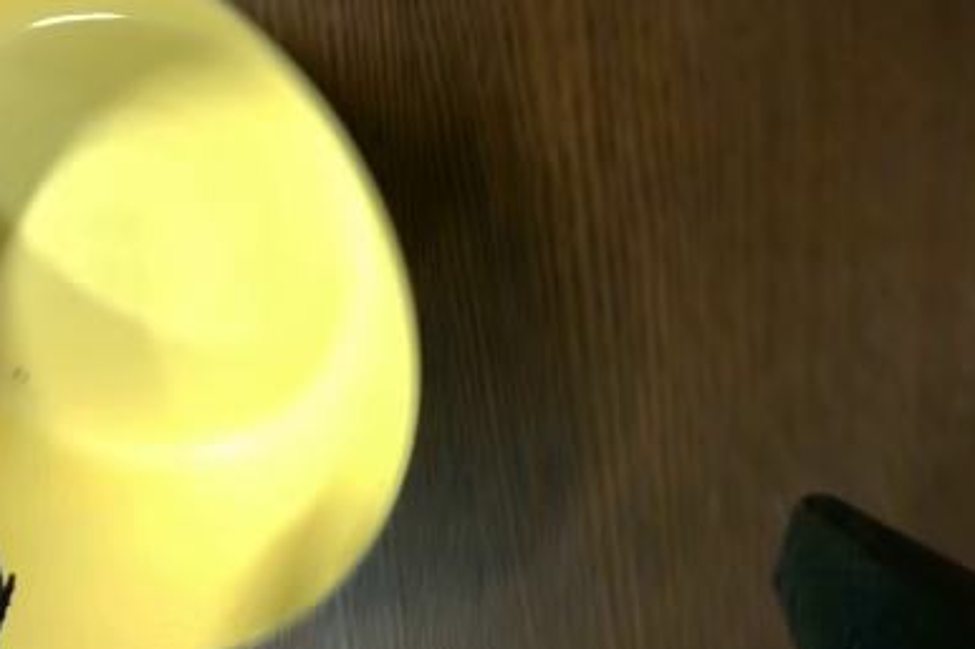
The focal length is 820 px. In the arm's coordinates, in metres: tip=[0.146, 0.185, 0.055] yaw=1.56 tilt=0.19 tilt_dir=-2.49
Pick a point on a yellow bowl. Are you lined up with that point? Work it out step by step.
Yellow bowl: pixel (1, 261)
Where the gripper would land: (436, 328)
Offset right in the image ≈ -0.085 m
Offset up in the image ≈ 0.011 m
Image right, in the arm's axes = (cos(yaw), sin(yaw)) = (cos(1.56), sin(1.56)) = (0.011, 1.000)
Image up, in the arm's axes = (-sin(yaw), cos(yaw)) = (-1.000, 0.011)
Move = offset right × image right + offset up × image up = -0.085 × (0.011, 1.000) + 0.011 × (-1.000, 0.011) = (-0.012, -0.085) m
Goal = tip + move = (0.146, 0.185) + (-0.012, -0.085) = (0.134, 0.100) m
Distance to move = √((-0.012)² + (-0.085)²) = 0.086 m
Lined up (within 0.02 m)? 0.086 ≥ 0.02, so no
